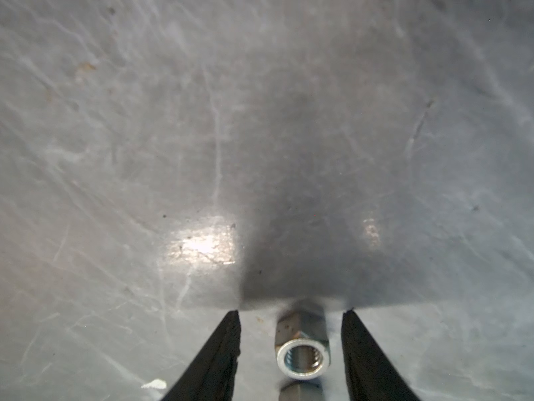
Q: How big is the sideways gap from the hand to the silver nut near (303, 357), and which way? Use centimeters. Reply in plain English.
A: The sideways correction needed to align the end effector with the silver nut near (303, 357) is 0.5 centimeters right.
